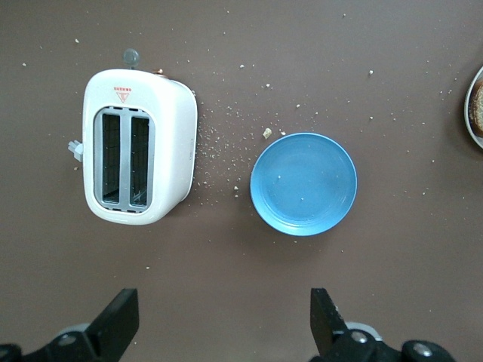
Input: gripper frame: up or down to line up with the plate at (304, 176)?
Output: Up.
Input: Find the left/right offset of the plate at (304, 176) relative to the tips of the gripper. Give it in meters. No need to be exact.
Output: 0.12m right.
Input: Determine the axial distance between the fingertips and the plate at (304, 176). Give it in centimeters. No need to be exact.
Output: 40cm.
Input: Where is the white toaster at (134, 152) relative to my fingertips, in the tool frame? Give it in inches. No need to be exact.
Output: 6in left, 3in up, 10in forward.
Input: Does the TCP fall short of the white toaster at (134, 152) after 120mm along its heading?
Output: Yes.
